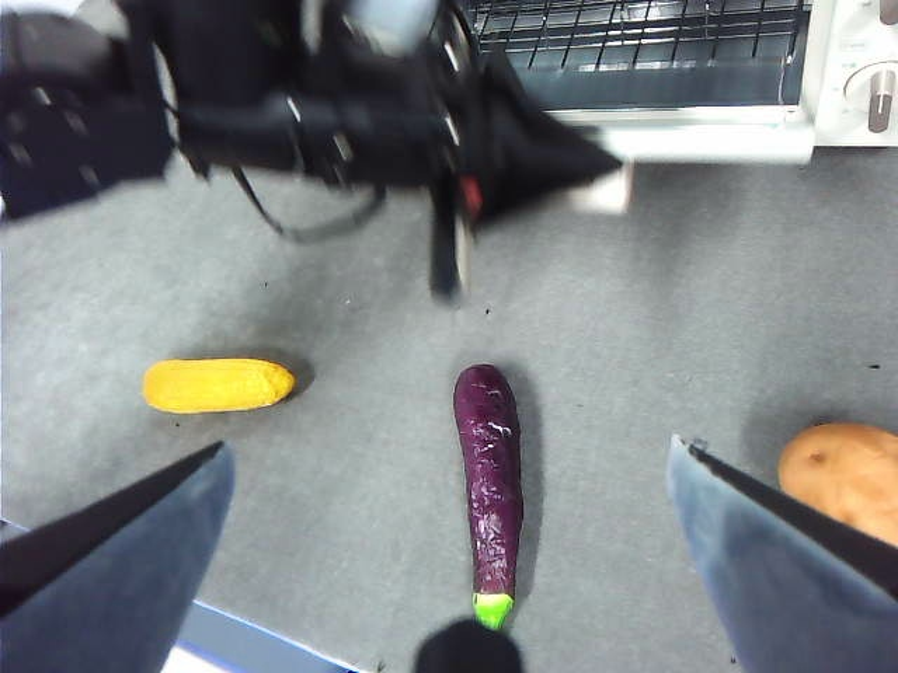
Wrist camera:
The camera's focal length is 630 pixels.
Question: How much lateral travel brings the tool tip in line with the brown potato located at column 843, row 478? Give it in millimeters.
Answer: Should be 184 millimeters to the right.

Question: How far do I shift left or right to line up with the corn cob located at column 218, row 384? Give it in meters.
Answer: About 0.183 meters to the left, I think.

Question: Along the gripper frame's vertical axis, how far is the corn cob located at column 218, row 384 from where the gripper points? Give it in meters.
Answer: Move 0.137 meters down.

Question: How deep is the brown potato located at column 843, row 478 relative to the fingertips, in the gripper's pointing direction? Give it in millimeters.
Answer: Estimated 142 millimeters.

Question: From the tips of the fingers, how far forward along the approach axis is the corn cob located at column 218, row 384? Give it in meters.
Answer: Around 0.320 meters forward.

